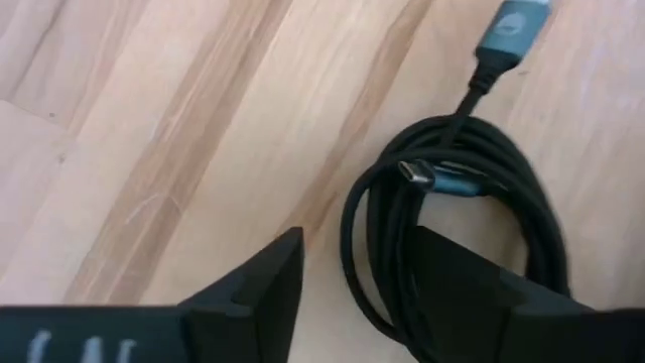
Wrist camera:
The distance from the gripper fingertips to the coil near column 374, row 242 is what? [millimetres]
roughly 6 millimetres
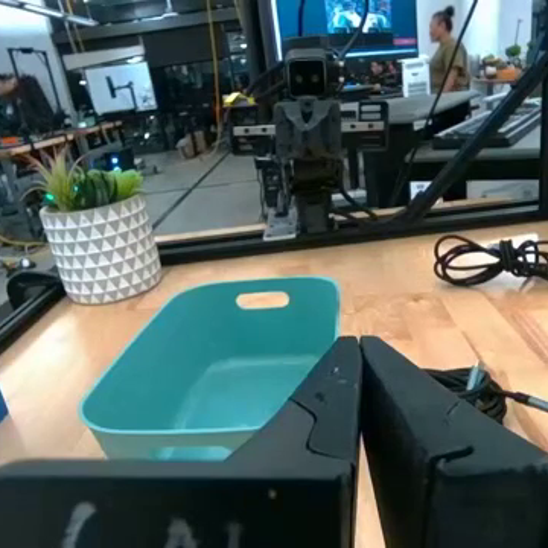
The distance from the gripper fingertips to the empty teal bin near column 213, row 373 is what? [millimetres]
roughly 360 millimetres
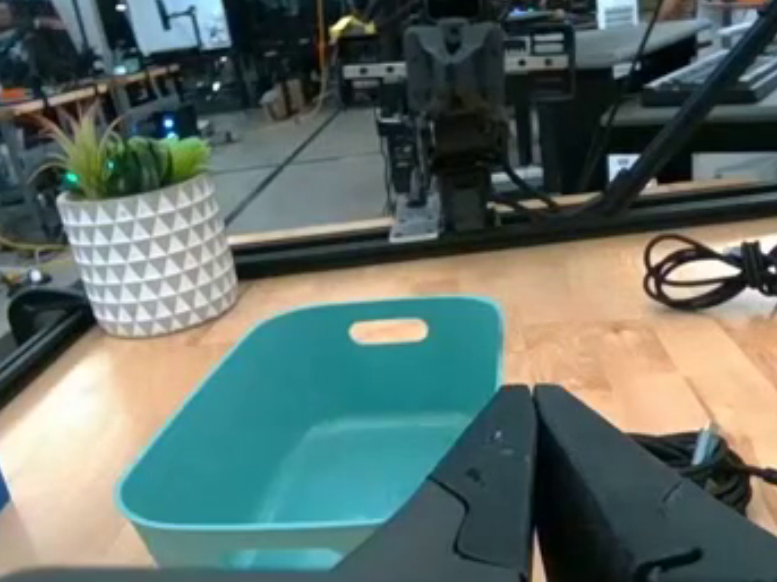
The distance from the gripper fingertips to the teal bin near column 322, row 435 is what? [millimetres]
roughly 362 millimetres
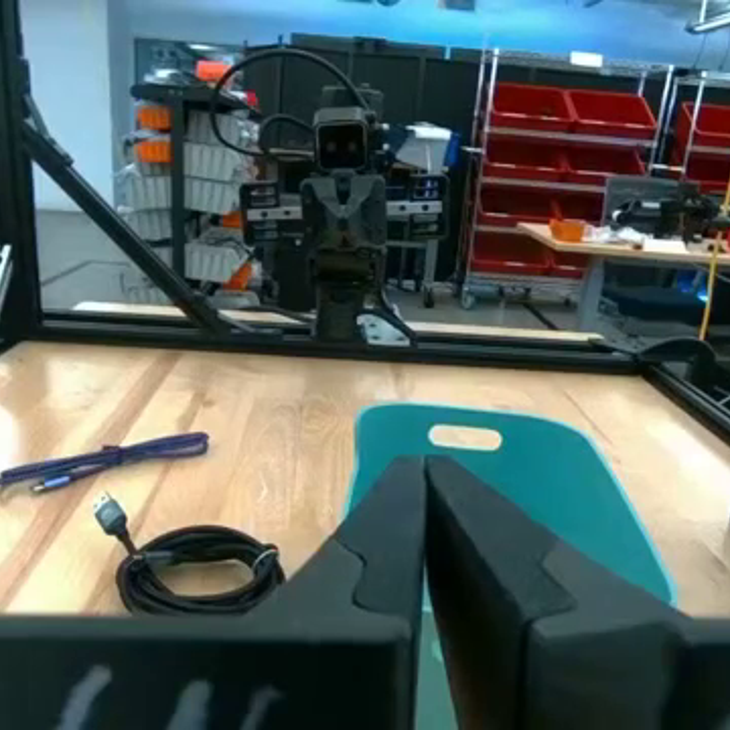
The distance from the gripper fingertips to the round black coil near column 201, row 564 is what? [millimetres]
roughly 298 millimetres
